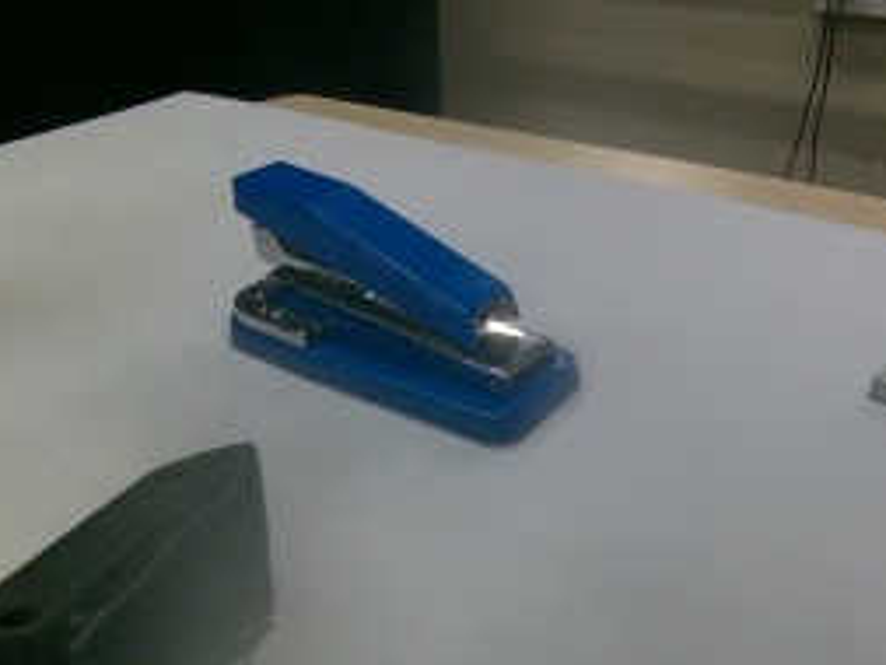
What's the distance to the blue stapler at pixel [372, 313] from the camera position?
~26.0 centimetres

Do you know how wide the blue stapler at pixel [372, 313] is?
~5.8 centimetres

